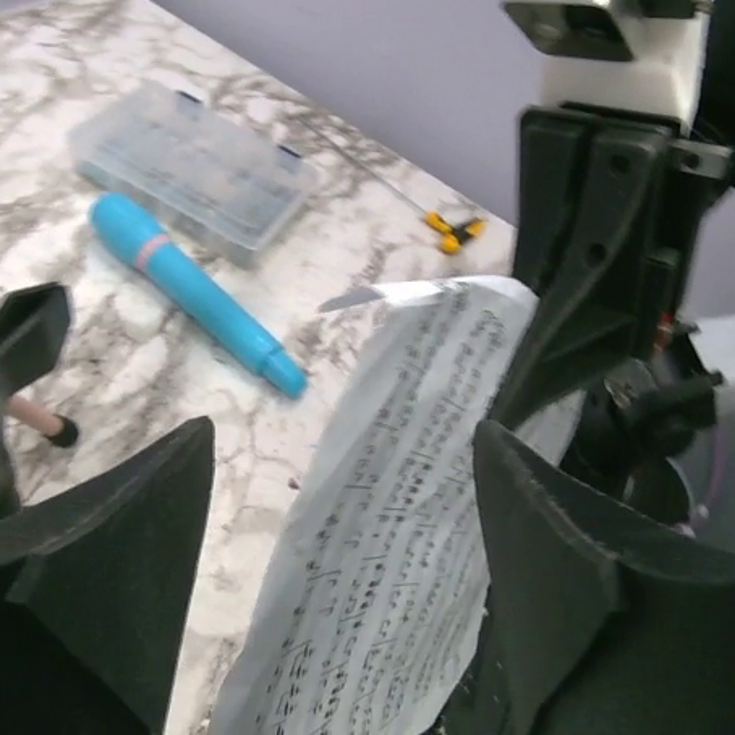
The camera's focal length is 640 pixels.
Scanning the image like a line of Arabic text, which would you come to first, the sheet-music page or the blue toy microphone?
the sheet-music page
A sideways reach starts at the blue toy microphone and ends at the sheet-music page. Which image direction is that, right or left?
right
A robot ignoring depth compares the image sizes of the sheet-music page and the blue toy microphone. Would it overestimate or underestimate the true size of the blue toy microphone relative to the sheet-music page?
underestimate
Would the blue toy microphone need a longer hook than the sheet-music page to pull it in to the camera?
yes
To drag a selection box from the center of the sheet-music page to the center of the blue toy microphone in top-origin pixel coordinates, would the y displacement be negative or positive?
negative
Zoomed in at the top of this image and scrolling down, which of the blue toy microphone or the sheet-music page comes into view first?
the blue toy microphone
